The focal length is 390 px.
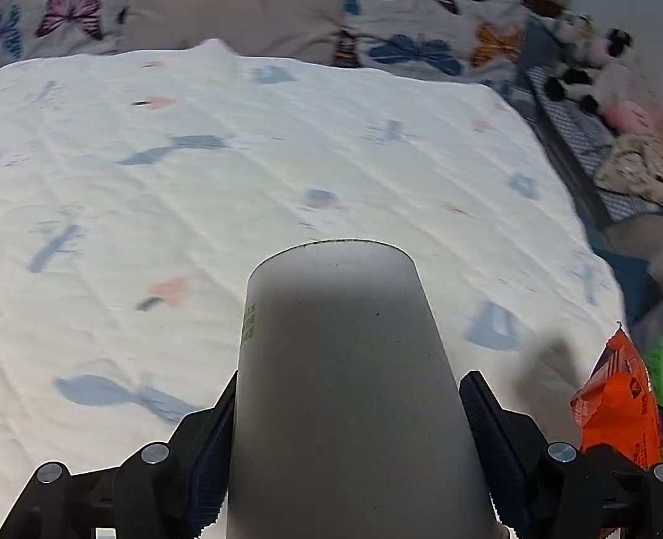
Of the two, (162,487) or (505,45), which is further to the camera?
(505,45)

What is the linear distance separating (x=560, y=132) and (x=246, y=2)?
97.0 centimetres

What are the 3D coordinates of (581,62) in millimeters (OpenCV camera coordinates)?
(807, -693, 941)

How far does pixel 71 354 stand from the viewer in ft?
0.58

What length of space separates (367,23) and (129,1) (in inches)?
24.87

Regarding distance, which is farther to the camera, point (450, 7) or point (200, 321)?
point (450, 7)

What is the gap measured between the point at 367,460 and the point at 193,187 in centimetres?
24.3

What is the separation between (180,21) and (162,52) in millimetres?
564

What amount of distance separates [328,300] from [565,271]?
0.30 meters

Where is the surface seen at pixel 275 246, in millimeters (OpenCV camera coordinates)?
(-36, -15, 249)

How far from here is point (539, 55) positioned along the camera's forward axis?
1.02 meters

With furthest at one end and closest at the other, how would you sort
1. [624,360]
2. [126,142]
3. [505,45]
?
[505,45], [126,142], [624,360]

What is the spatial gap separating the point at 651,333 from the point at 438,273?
2.382 feet

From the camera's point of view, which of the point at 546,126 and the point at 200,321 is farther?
the point at 546,126

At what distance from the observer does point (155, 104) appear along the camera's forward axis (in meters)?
0.31

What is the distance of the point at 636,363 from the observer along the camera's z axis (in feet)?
0.42

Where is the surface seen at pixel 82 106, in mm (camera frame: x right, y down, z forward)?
(-244, -159, 295)

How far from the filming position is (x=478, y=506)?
0.216 ft

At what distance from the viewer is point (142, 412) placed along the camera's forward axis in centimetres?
17.3

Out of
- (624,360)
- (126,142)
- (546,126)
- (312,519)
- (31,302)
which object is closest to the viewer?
(312,519)

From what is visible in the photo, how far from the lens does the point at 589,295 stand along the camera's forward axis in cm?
28.8

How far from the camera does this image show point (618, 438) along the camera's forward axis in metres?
0.12

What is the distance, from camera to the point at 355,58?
2.981 ft
